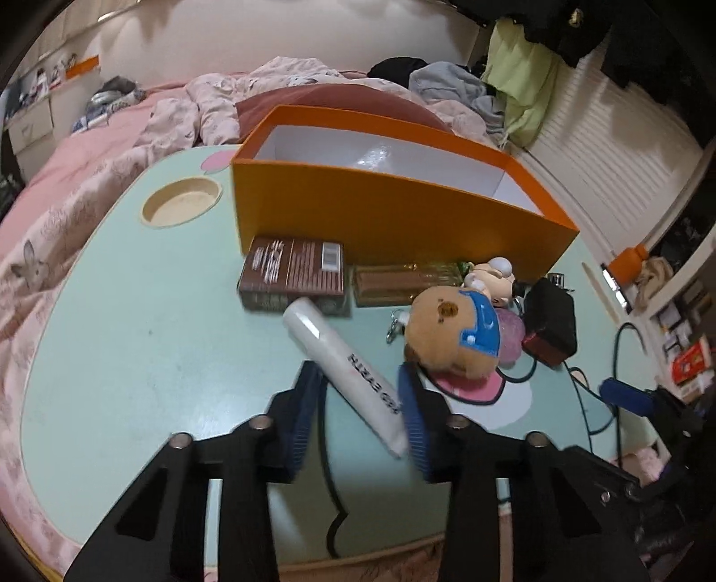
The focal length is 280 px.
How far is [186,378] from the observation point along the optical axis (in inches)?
4.50

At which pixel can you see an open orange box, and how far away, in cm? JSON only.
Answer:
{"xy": [385, 215], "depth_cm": 14.8}

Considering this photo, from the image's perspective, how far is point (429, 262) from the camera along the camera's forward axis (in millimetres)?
171

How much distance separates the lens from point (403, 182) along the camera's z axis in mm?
131

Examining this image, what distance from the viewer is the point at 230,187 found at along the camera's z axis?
21.3 centimetres

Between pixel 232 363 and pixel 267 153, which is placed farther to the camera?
pixel 267 153

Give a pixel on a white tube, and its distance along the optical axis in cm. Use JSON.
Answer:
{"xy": [349, 372], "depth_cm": 11.8}

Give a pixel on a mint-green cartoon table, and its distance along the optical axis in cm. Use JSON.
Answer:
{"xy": [134, 349], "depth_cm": 11.4}

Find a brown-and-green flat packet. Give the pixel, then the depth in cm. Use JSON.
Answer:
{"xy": [407, 284], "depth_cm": 15.8}

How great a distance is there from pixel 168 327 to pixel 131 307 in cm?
3.5

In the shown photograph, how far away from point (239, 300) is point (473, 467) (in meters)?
0.139

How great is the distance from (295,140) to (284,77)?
369mm

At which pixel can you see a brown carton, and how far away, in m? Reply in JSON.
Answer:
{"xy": [293, 280], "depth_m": 0.137}

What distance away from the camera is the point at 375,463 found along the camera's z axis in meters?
0.109

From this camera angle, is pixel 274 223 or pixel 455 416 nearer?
pixel 455 416

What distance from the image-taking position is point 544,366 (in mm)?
156

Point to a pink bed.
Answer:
(90,179)

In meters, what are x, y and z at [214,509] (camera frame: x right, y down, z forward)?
(-0.061, 0.090, 0.081)

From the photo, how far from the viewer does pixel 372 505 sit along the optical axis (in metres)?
0.096

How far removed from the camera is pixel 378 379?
120mm

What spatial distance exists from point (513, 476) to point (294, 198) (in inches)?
6.15

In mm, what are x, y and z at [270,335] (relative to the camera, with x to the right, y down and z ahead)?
(-44, 19, 138)

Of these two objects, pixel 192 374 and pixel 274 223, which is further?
pixel 274 223
